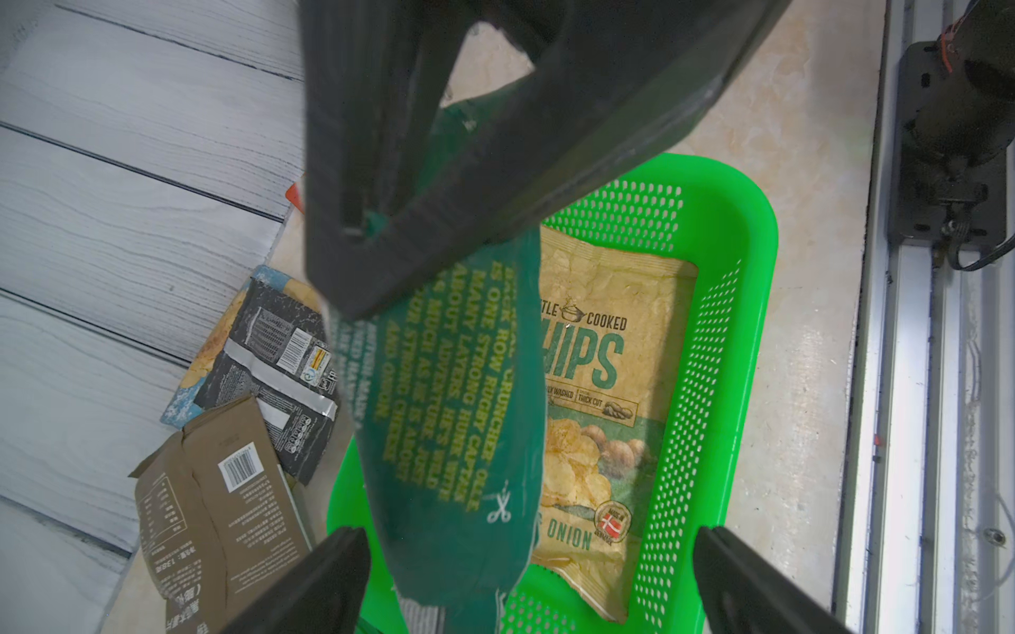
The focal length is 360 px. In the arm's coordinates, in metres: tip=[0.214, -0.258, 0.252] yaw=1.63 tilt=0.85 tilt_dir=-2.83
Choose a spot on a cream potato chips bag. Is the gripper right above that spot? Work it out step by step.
Cream potato chips bag: pixel (603, 384)
Where the gripper would land: (588, 490)
Offset right in the picture ≈ 0.018 m
Offset up in the picture ≈ 0.081 m
Picture right, in the arm's axes = (cos(yaw), sin(yaw)) = (cos(1.63), sin(1.63)) = (-0.059, 0.998)
Picture up, in the arm's axes = (-sin(yaw), cos(yaw)) = (-0.998, -0.059)
Move = offset right * picture right + offset up * picture up = 0.018 * (-0.059, 0.998) + 0.081 * (-0.998, -0.059) = (-0.082, 0.013) m
Target = tip + move = (0.214, -0.258) + (-0.082, 0.013) = (0.132, -0.245) m
Length of the move = sqrt((-0.082)^2 + 0.013^2) = 0.083 m
Lined up (within 0.02 m)? 0.083 >= 0.02, so no
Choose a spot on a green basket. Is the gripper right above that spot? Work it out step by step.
Green basket: pixel (757, 262)
Where the gripper would land: (588, 490)
Offset right in the picture ≈ 0.129 m
Offset up in the picture ≈ 0.140 m
Picture right, in the arm's axes = (cos(yaw), sin(yaw)) = (cos(1.63), sin(1.63)) = (-0.059, 0.998)
Picture up, in the arm's axes = (-sin(yaw), cos(yaw)) = (-0.998, -0.059)
Move = offset right * picture right + offset up * picture up = 0.129 * (-0.059, 0.998) + 0.140 * (-0.998, -0.059) = (-0.147, 0.120) m
Target = tip + move = (0.214, -0.258) + (-0.147, 0.120) = (0.067, -0.138) m
Length of the move = sqrt((-0.147)^2 + 0.120^2) = 0.190 m
Lined up (within 0.02 m)? 0.190 >= 0.02, so no
